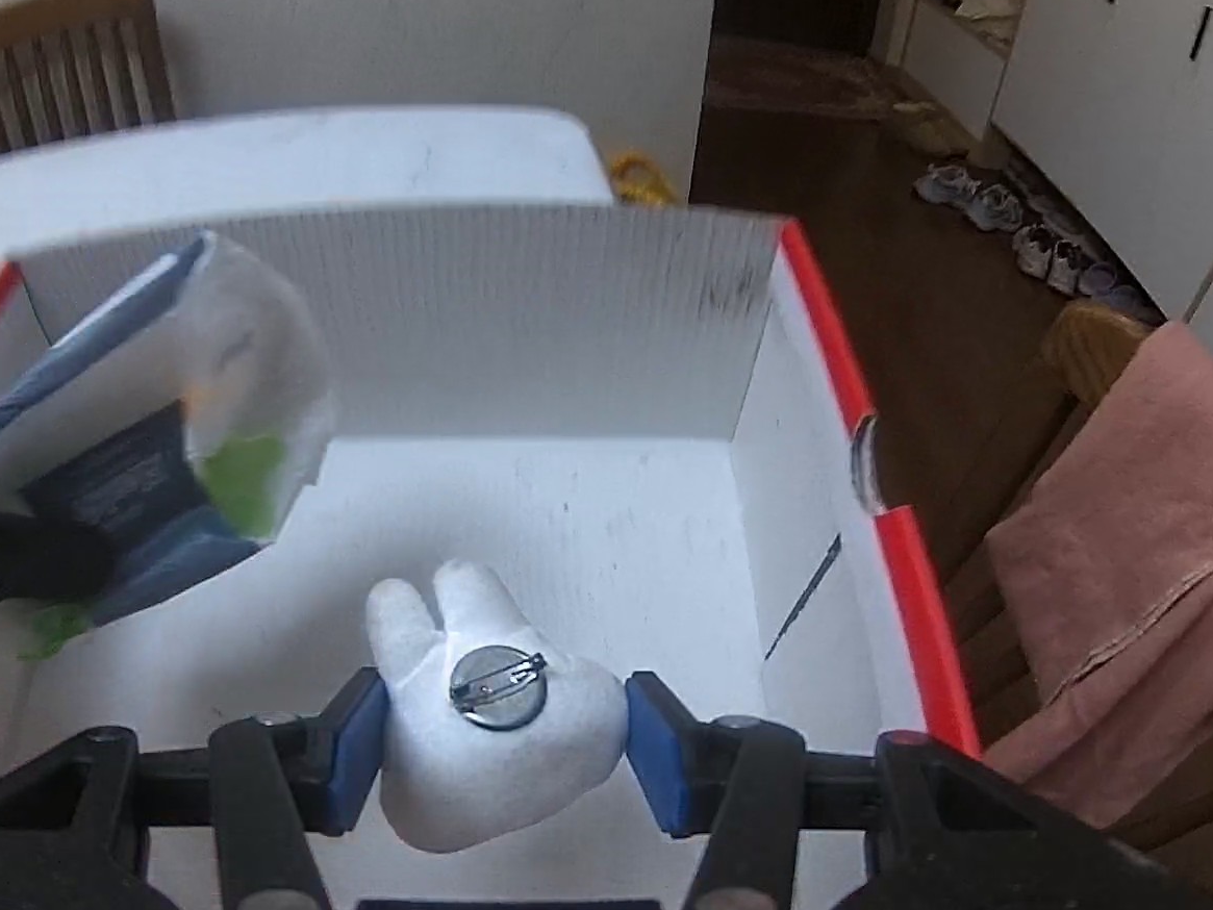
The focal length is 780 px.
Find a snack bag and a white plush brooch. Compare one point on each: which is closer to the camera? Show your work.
Snack bag: pixel (195, 421), depth ≈ 16.0 cm
White plush brooch: pixel (497, 712), depth ≈ 12.8 cm
Comparison: 12.8 < 16.0
Closer to the camera: white plush brooch
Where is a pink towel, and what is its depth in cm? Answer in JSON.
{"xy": [1173, 546], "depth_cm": 30.0}
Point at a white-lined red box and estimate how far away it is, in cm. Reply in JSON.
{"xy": [903, 525], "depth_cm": 15.8}
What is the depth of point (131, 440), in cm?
15.4
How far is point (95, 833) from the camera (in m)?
0.06
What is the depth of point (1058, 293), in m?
1.61
